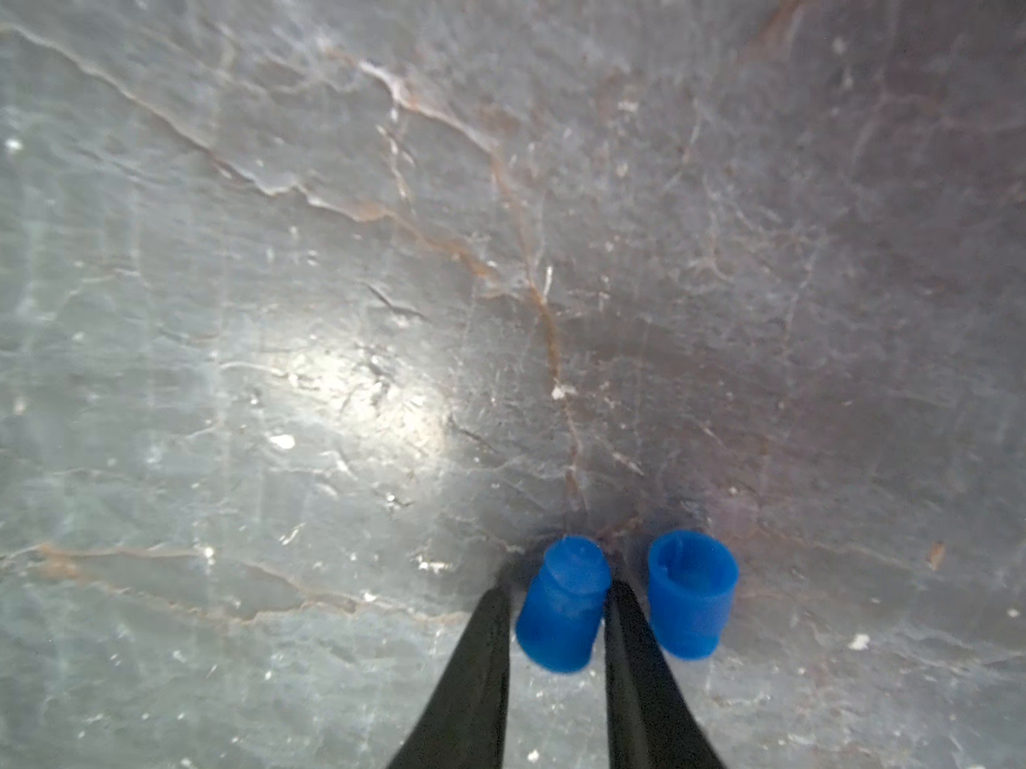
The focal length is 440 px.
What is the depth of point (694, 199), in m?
0.074
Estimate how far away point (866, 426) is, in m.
0.084
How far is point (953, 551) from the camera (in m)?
0.092
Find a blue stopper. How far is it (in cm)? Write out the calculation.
Position in the image: (563, 608)
Edges: (528, 592), (602, 614)
Span in the image = √((602 − 528)² + (614 − 592)²) = 77 px
Real span ≈ 1.5 cm
Distance = focal length × real span ÷ span in the image = 440 × 1.5 ÷ 77 = 8.6 cm
